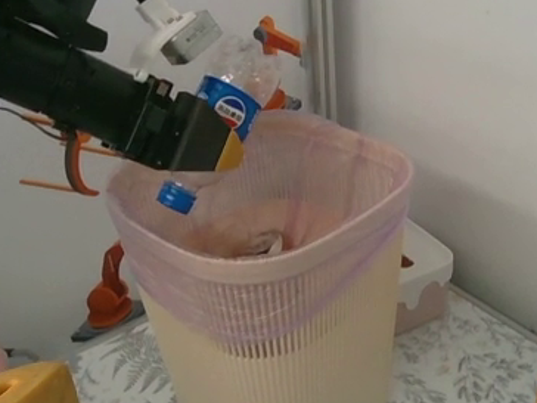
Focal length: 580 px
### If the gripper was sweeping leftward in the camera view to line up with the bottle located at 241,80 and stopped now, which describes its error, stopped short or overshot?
Stopped short

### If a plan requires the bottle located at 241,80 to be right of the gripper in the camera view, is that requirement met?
No

